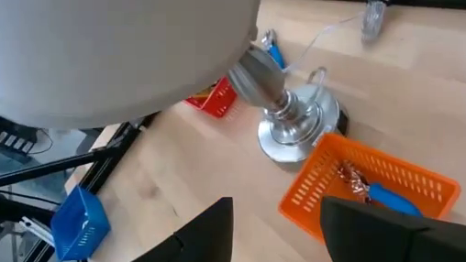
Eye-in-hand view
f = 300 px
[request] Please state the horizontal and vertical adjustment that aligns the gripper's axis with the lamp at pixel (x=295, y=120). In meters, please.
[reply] 0.046 right, 0.035 down
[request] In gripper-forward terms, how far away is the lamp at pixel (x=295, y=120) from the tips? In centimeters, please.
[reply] 29.7
